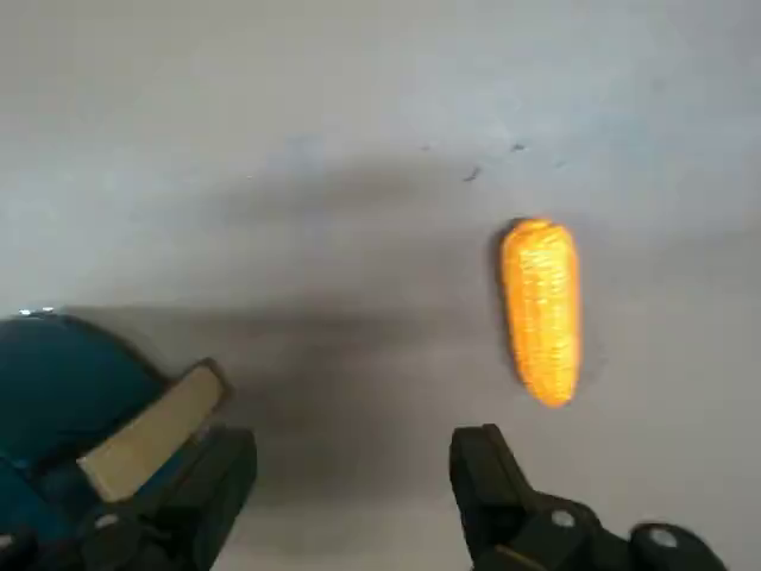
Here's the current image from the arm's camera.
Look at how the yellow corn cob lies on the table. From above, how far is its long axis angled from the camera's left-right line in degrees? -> 80
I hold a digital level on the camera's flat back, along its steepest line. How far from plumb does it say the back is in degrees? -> 74
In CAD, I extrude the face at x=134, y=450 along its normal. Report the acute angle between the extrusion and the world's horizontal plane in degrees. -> 6
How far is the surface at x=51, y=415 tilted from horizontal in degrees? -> 87
